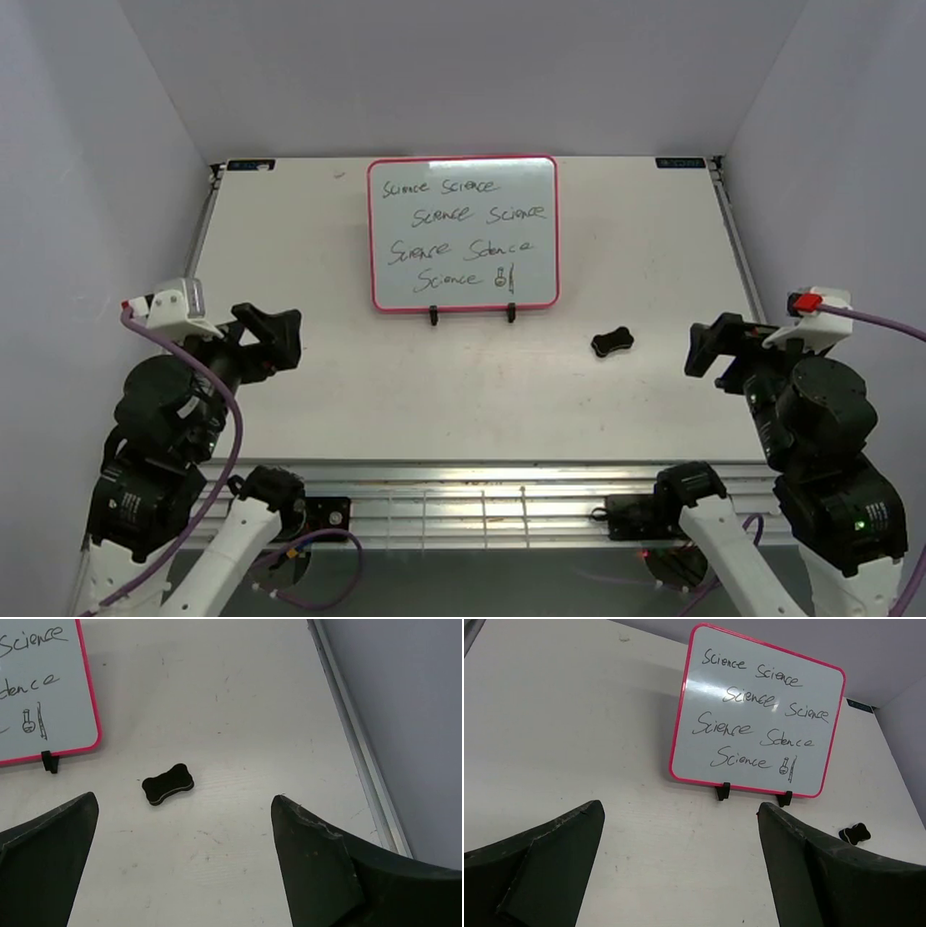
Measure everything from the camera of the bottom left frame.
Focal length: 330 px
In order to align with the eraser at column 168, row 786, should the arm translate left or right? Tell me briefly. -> Left, judging by the image.
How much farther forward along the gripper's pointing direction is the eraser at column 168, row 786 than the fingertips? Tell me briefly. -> Something like 7.6 in.
